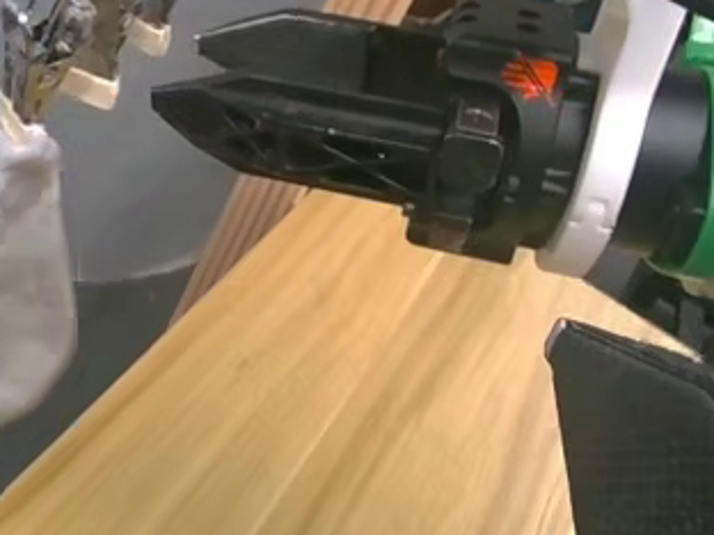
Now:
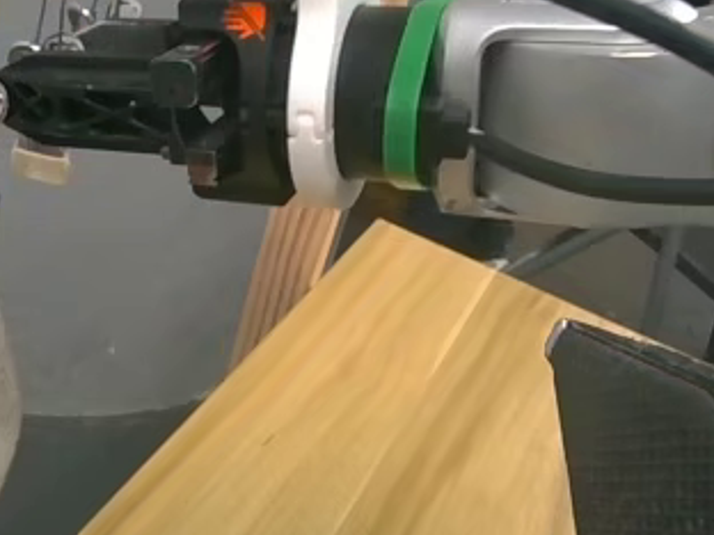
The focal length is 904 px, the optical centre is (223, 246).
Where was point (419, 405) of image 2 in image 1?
[389, 341]
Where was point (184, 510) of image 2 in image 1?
[156, 429]
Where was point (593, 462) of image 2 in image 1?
on the gripper
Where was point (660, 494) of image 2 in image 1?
on the gripper
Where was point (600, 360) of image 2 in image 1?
on the gripper
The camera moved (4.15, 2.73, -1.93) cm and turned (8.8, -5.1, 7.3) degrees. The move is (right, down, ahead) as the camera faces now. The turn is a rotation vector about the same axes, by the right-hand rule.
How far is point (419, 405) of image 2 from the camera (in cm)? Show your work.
In image 1: (389, 341)
Lens distortion: small
With the camera's turn undone = (389, 341) rotated by (-8.8, 5.1, -7.3) degrees = (500, 460)
Disparity in x = 500 − 419 = 81 px
Pixels from centre = 500 − 223 = 277 px
Depth = (focal length × move right − pixels from centre × move ahead) / disparity = (904 × 4.15 − 277 × (-1.93)) / 81 = (3751.6 − (-534.61)) / 81 = 4286.21 / 81 = 52.9 cm
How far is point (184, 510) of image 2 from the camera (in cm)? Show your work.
In image 1: (156, 429)
Lens distortion: small
With the camera's turn undone = (156, 429) rotated by (-8.8, 5.1, -7.3) degrees = (269, 581)
Disparity in x = 269 − 184 = 85 px
Pixels from centre = 269 − 223 = 46 px
Depth = (focal length × move right − pixels from centre × move ahead) / disparity = (904 × 4.15 − 46 × (-1.93)) / 85 = (3751.6 − (-88.78)) / 85 = 3840.38 / 85 = 45.2 cm
